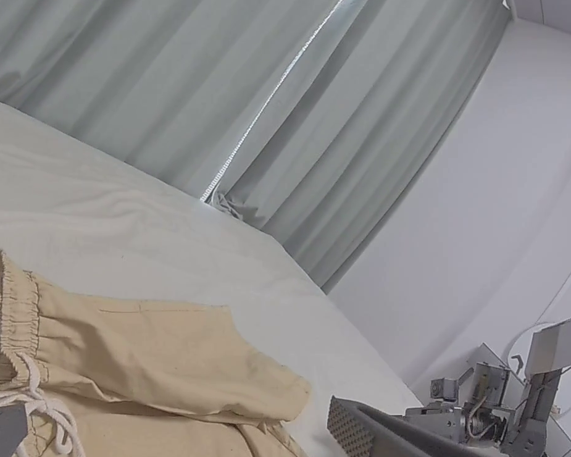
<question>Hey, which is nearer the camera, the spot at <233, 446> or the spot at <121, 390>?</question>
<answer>the spot at <121, 390></answer>
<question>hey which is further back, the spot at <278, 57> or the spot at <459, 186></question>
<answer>the spot at <459, 186></answer>
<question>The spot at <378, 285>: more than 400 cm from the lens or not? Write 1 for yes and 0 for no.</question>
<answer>0</answer>
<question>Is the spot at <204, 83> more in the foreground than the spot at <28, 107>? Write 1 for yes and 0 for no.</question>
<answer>0</answer>
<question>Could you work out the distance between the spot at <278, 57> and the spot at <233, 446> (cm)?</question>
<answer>135.4 cm</answer>
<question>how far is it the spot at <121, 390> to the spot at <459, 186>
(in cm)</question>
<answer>249.3 cm</answer>
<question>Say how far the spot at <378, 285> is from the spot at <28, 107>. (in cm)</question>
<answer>231.0 cm</answer>
